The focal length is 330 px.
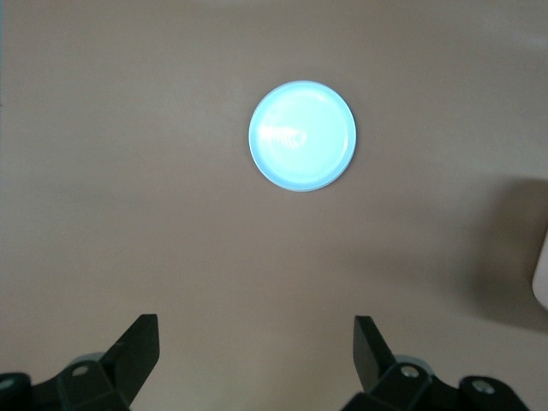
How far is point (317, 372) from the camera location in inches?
25.70

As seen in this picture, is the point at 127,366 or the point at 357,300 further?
the point at 357,300

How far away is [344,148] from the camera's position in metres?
0.572

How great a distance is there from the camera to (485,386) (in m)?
0.096

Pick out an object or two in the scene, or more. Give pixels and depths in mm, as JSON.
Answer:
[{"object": "blue plate", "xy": [301, 134], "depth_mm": 586}]

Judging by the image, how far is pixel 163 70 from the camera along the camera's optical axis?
24.37 inches

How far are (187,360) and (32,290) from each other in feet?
1.264

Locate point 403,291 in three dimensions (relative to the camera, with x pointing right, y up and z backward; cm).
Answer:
(23.1, -15.0, -60.3)

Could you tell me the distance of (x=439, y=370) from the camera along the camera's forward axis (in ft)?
2.008

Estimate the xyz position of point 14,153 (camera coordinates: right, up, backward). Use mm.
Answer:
(-555, 117, -695)

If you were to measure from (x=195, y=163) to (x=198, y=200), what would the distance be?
0.237ft

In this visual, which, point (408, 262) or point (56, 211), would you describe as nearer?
point (408, 262)

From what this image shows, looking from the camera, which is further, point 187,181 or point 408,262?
point 187,181

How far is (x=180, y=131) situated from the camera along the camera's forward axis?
0.630 meters

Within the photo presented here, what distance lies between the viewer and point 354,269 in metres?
0.612

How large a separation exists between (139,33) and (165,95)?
12.4 centimetres

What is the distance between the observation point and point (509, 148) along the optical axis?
1.779ft

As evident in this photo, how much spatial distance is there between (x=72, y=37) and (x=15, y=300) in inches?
23.00
